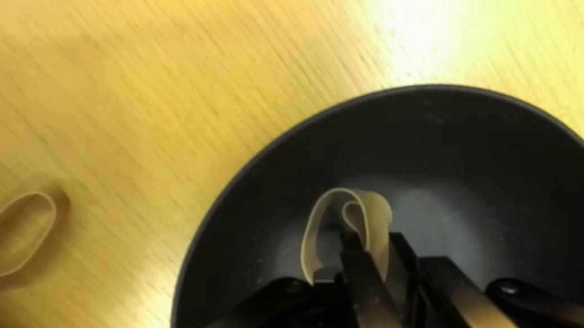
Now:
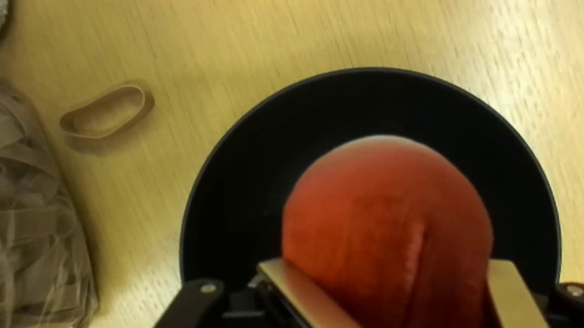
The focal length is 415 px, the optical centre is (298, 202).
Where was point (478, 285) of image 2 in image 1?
on the gripper
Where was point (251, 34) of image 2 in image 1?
[161, 73]
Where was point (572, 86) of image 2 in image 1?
[564, 16]
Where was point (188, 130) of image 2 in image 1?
[126, 216]
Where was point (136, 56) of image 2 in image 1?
[20, 149]
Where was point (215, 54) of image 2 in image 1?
[123, 113]
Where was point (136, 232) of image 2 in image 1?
out of view
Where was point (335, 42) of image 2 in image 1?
[271, 49]
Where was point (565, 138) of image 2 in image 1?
[569, 78]
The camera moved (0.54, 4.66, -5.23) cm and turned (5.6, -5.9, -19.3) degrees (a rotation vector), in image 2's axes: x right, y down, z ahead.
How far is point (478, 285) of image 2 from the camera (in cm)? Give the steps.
Match in image 1: it moves with the camera, so can't triangulate
Depth ≈ 11.2 cm
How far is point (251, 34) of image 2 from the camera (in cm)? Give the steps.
Match in image 1: (161, 73)
Lens distortion: small
Corrected for the turn = (161, 73) rotated by (-5.6, 5.9, 19.3) degrees = (250, 89)
Parallax in y = 89 - 34 = 55 px
Pixels from centre = 89 - 202 = -113 px
Depth = (focal length · move down - pixels from centre · move ahead) / parallax = (415 · 4.66 - (-113) · (-5.23)) / 55 = (1933.9 - 590.99) / 55 = 1342.91 / 55 = 24.4 cm
